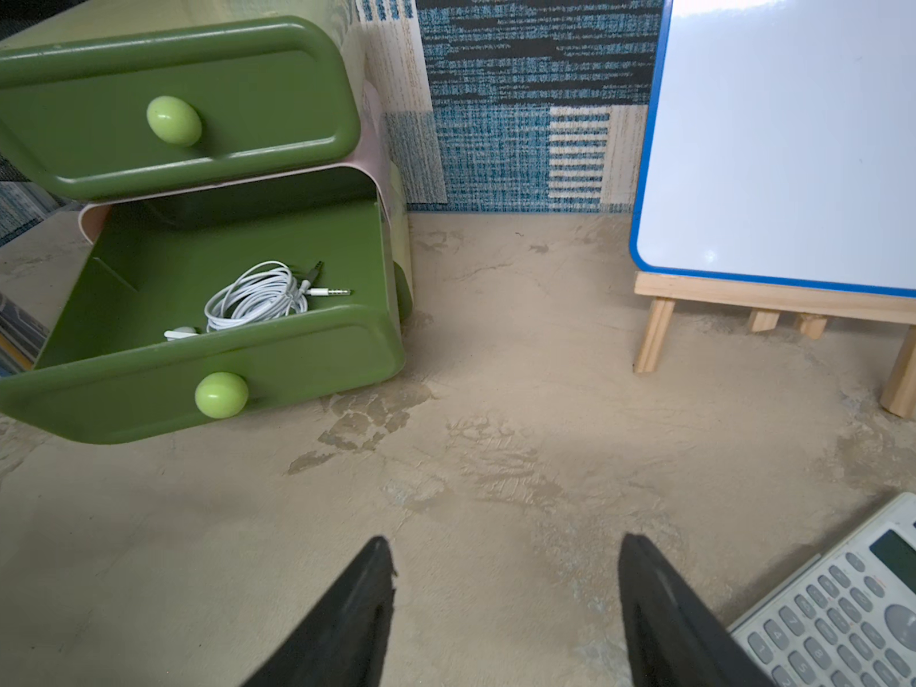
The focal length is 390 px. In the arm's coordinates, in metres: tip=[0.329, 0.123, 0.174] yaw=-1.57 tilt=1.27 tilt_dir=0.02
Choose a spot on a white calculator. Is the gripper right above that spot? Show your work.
White calculator: pixel (901, 609)
Going straight down, the gripper lands at: (527, 675)
Offset right in the image ≈ 0.197 m
Offset up in the image ≈ 0.022 m
Image right, in the arm's axes = (cos(yaw), sin(yaw)) = (cos(-1.57), sin(-1.57)) = (0.001, -1.000)
Image up, in the arm's axes = (-sin(yaw), cos(yaw)) = (1.000, 0.001)
Move = offset right × image right + offset up × image up = 0.197 × (0.001, -1.000) + 0.022 × (1.000, 0.001) = (0.022, -0.197) m
Goal = tip + move = (0.329, 0.123) + (0.022, -0.197) = (0.351, -0.074) m
Distance to move = √(0.022² + (-0.197)²) = 0.198 m
Lined up (within 0.02 m)? 0.198 ≥ 0.02, so no
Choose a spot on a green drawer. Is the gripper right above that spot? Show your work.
Green drawer: pixel (58, 101)
Going straight down, the gripper lands at: (527, 675)
Offset right in the image ≈ -0.247 m
Offset up in the image ≈ 0.203 m
Image right, in the arm's axes = (cos(yaw), sin(yaw)) = (cos(-1.57), sin(-1.57)) = (0.001, -1.000)
Image up, in the arm's axes = (-sin(yaw), cos(yaw)) = (1.000, 0.001)
Move = offset right × image right + offset up × image up = -0.247 × (0.001, -1.000) + 0.203 × (1.000, 0.001) = (0.203, 0.247) m
Goal = tip + move = (0.329, 0.123) + (0.203, 0.247) = (0.532, 0.370) m
Distance to move = √(0.203² + 0.247²) = 0.320 m
Lined up (within 0.02 m)? 0.320 ≥ 0.02, so no
